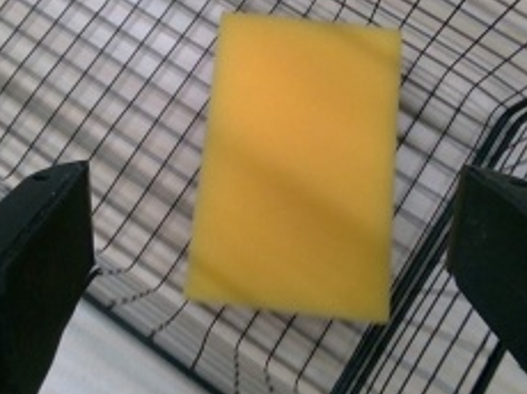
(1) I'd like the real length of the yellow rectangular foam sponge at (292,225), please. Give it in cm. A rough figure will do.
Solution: 10 cm
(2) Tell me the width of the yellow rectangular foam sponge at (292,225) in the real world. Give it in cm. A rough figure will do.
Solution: 7 cm
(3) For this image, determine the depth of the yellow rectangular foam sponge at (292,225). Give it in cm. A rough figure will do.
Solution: 17 cm
